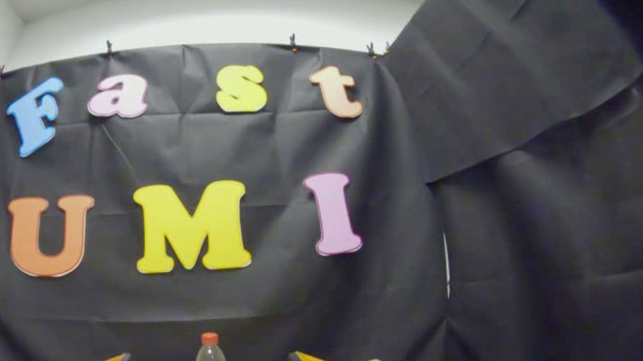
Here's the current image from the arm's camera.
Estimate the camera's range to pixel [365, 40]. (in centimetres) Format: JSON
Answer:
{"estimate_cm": 153.1}
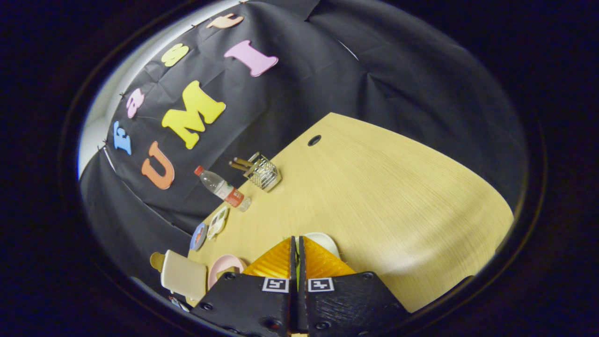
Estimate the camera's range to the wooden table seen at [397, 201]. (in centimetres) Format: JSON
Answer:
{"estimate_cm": 19.0}
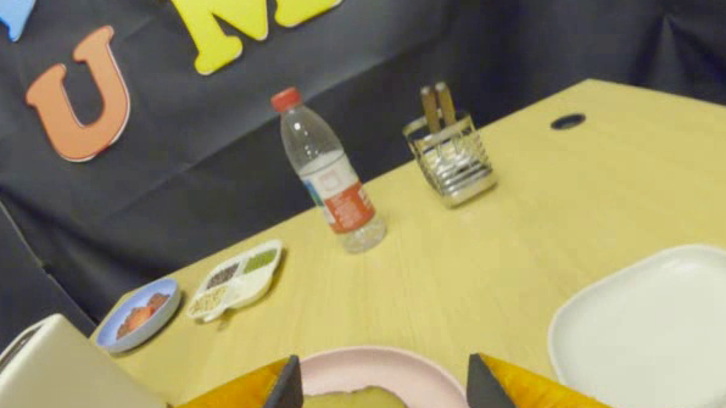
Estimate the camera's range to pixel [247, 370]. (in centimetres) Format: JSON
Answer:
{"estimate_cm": 35.5}
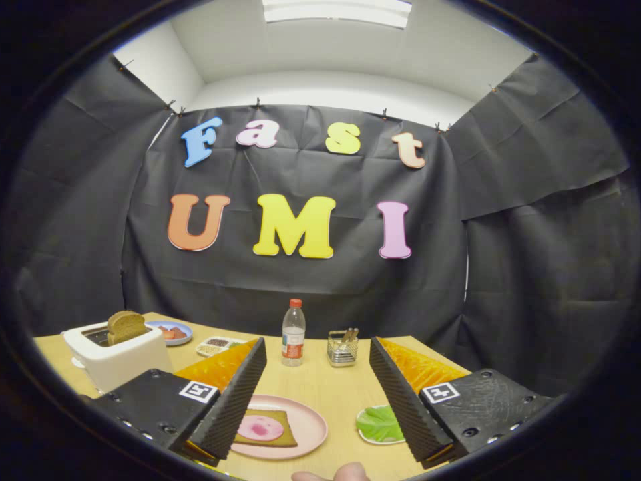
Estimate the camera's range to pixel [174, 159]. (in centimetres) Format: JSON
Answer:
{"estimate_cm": 93.8}
